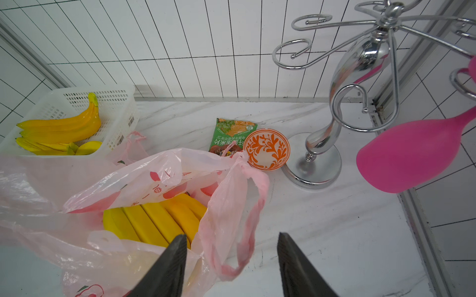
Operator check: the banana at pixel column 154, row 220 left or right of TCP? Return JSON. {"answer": "left"}
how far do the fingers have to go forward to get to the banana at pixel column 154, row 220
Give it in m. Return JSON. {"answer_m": 0.170}
